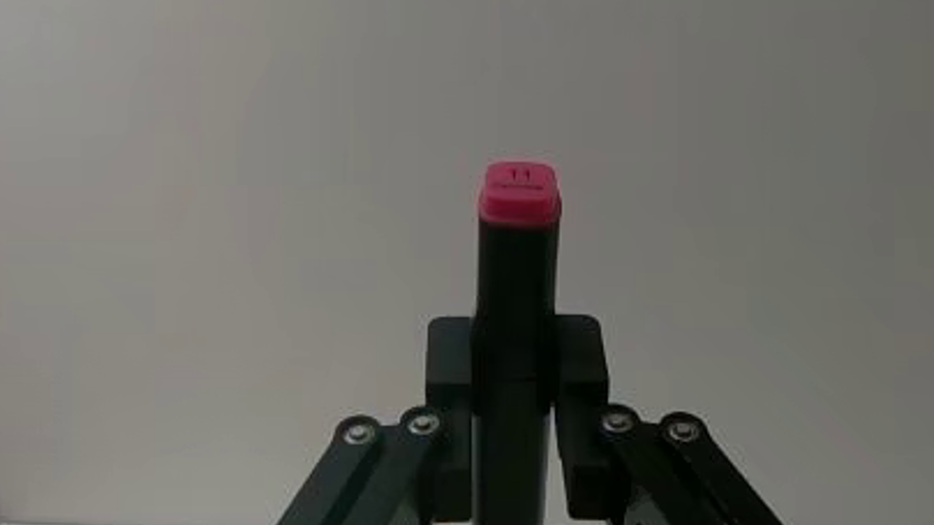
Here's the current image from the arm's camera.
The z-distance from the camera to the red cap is 15 cm.
